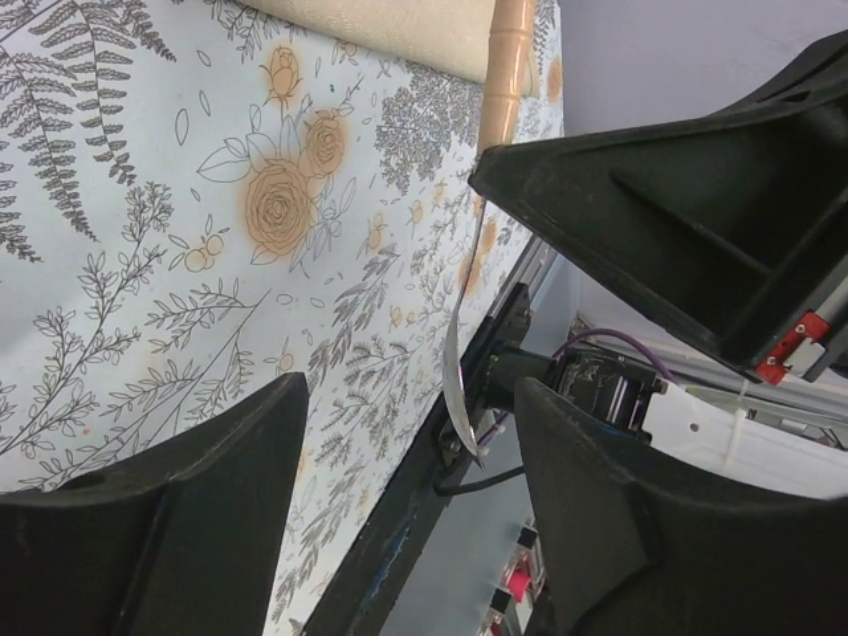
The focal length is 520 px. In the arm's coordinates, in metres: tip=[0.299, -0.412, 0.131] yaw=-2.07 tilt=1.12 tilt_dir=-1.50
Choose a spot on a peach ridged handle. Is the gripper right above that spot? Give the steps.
Peach ridged handle: pixel (510, 36)
Spot straight below the gripper: (170, 318)
Offset right in the image: about 0.028 m
Offset up in the image: about 0.091 m
Image right, in the arm's axes = (cos(yaw), sin(yaw)) = (cos(-2.07), sin(-2.07)) = (-0.479, -0.878)
Image up, in the arm's axes = (-sin(yaw), cos(yaw)) = (0.878, -0.479)
Move = offset right * image right + offset up * image up = 0.028 * (-0.479, -0.878) + 0.091 * (0.878, -0.479) = (0.066, -0.068) m
Target = tip + move = (0.299, -0.412) + (0.066, -0.068) = (0.365, -0.480) m
Distance to move = sqrt(0.066^2 + (-0.068)^2) = 0.095 m
Lined up (within 0.02 m)? 0.095 >= 0.02, so no
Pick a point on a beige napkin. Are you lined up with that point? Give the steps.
Beige napkin: pixel (440, 33)
Spot straight below the gripper: (170, 318)
Offset right in the image: about 0.189 m
Offset up in the image: about 0.120 m
Image right, in the arm's axes = (cos(yaw), sin(yaw)) = (cos(-2.07), sin(-2.07)) = (-0.479, -0.878)
Image up, in the arm's axes = (-sin(yaw), cos(yaw)) = (0.878, -0.479)
Move = offset right * image right + offset up * image up = 0.189 * (-0.479, -0.878) + 0.120 * (0.878, -0.479) = (0.015, -0.223) m
Target = tip + move = (0.299, -0.412) + (0.015, -0.223) = (0.314, -0.635) m
Distance to move = sqrt(0.015^2 + (-0.223)^2) = 0.224 m
Lined up (within 0.02 m)? 0.224 >= 0.02, so no
